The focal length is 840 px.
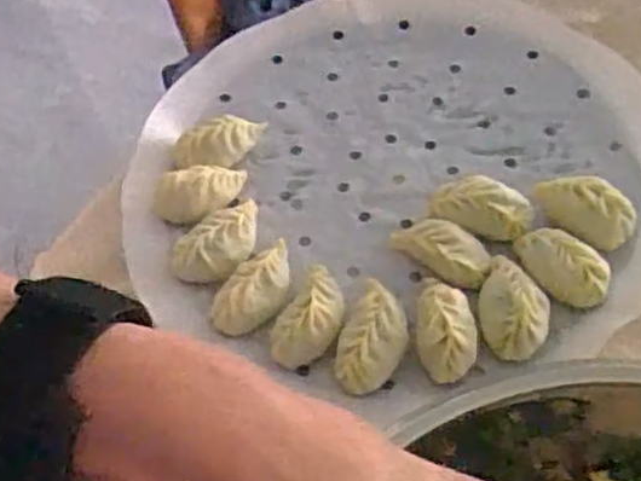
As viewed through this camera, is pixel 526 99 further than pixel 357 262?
Yes

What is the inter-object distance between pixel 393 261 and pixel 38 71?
151.4cm

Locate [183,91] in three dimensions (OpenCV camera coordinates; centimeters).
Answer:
(-8.1, -8.9, 51.2)

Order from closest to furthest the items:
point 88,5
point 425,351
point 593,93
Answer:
point 425,351
point 593,93
point 88,5

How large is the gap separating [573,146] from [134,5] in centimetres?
136.7

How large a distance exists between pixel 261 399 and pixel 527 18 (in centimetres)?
39.0

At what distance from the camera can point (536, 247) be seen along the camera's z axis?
1.329ft

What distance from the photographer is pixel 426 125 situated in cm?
48.1

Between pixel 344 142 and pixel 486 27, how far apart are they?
0.12m

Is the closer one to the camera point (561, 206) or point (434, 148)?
point (561, 206)

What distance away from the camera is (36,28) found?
1747mm

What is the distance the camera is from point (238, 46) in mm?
525

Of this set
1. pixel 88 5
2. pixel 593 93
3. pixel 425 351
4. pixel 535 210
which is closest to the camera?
pixel 425 351

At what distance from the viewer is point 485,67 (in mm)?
498

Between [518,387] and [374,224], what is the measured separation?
16.3cm

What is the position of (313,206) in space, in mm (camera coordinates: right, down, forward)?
(-3, -19, 457)

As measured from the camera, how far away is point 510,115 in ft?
1.55

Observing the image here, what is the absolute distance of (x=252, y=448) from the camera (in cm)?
18.7

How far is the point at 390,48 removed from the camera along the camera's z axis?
0.51m

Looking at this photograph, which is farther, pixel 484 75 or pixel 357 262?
pixel 484 75

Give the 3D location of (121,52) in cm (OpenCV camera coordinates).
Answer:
(-38.6, -36.7, 168.8)

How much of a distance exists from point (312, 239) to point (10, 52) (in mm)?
1515

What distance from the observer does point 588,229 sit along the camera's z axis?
405 mm
